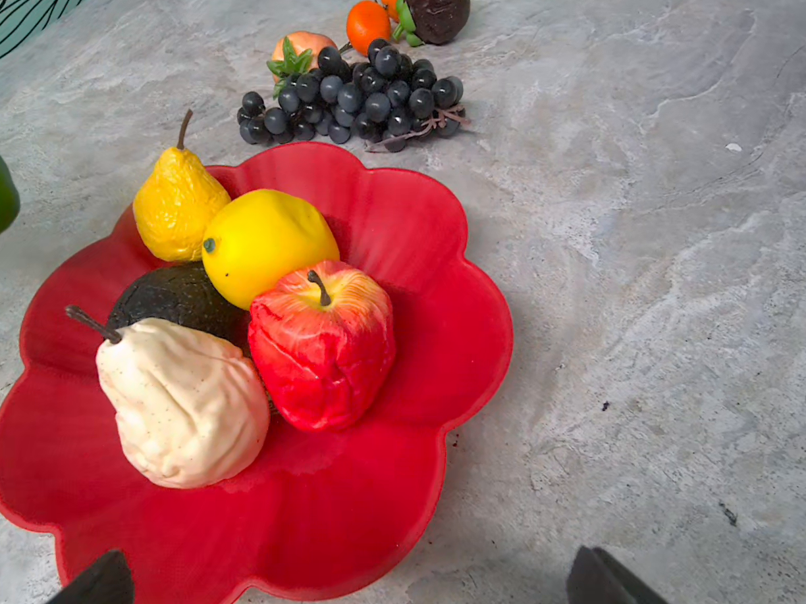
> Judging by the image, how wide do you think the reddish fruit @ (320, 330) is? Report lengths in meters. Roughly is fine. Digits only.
0.06
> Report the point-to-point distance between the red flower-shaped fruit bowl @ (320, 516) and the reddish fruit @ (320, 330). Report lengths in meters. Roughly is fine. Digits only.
0.08
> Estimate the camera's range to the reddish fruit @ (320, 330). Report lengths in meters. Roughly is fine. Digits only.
0.18
